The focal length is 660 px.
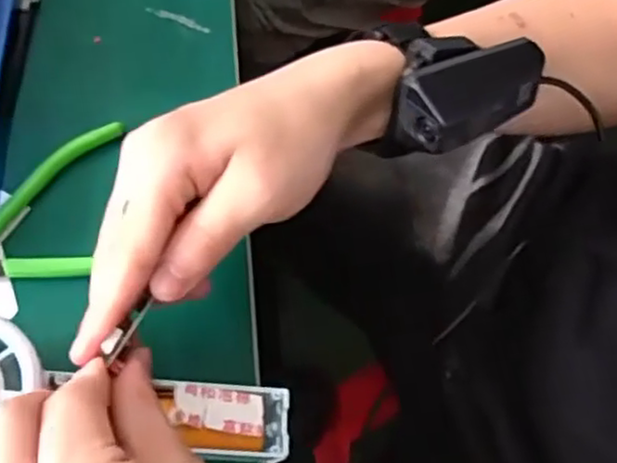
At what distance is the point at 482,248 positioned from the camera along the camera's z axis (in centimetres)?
41.4

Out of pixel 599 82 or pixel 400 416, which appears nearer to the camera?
pixel 599 82

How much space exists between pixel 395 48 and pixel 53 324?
200mm

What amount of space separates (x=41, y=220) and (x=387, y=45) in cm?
19.2

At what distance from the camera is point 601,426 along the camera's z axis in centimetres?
34.0

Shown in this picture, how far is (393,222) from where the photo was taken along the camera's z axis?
45.6cm

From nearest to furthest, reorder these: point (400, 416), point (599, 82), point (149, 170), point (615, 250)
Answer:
point (149, 170) → point (599, 82) → point (615, 250) → point (400, 416)

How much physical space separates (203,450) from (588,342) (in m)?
0.205

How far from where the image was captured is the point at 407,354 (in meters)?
0.409

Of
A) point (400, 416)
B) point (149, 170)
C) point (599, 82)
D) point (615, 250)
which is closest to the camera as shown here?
point (149, 170)

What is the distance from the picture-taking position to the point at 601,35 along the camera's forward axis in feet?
1.117

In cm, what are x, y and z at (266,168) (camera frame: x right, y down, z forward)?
(-1.6, -2.4, 24.3)

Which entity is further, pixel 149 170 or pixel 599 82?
pixel 599 82

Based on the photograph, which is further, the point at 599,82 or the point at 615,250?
the point at 615,250

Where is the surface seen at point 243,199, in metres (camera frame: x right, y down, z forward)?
(-0.024, -0.013, 0.242)

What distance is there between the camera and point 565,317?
368 mm

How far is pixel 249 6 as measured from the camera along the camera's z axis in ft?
2.149

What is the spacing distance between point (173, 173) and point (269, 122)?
0.136ft

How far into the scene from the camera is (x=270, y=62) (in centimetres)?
73.7

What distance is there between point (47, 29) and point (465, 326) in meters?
0.296

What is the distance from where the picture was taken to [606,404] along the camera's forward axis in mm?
343

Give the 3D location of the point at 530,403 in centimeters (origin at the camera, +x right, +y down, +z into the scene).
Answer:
(10.8, 8.2, 35.4)

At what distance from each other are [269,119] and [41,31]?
0.205 meters
